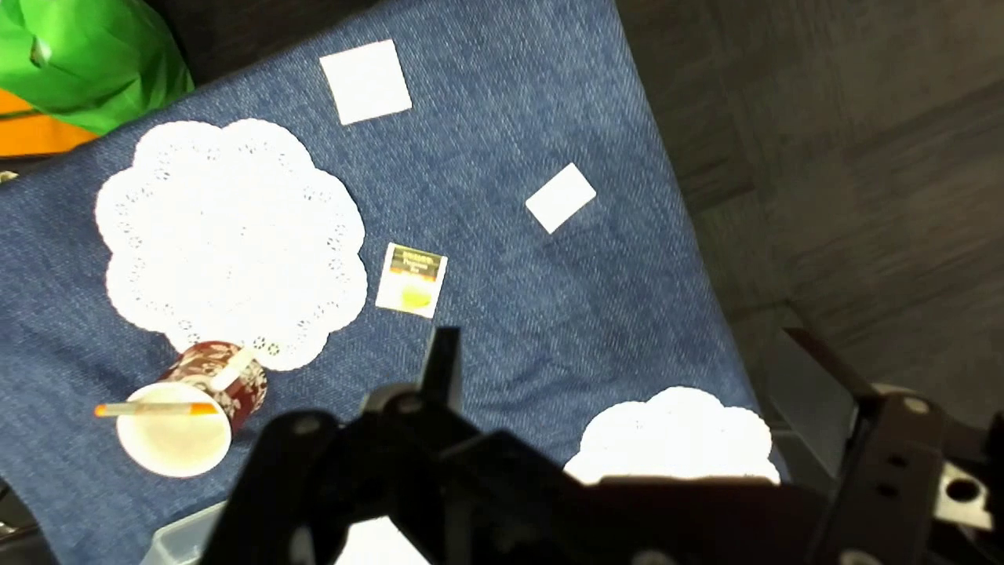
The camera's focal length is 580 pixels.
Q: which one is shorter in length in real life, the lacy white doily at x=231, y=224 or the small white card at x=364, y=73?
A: small white card
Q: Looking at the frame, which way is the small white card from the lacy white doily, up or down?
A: up
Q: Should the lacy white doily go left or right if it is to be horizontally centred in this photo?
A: right
